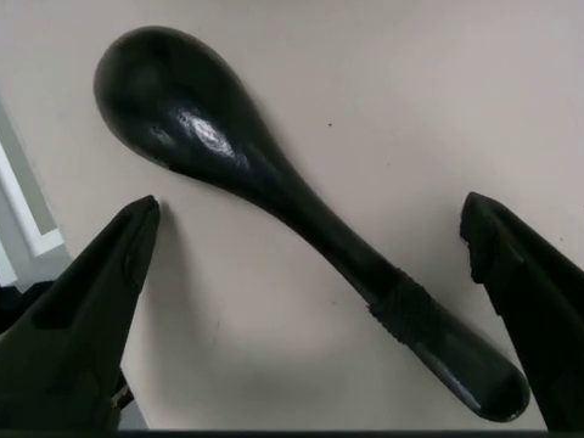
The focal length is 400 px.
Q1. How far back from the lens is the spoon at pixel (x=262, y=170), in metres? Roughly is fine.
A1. 0.11 m

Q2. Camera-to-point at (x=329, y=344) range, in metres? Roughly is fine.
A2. 0.12 m

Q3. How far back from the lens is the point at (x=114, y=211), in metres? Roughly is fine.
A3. 0.12 m

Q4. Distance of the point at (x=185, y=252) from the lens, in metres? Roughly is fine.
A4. 0.12 m

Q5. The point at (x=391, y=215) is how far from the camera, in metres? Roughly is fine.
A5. 0.12 m

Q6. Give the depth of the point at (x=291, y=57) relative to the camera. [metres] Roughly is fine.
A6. 0.13 m

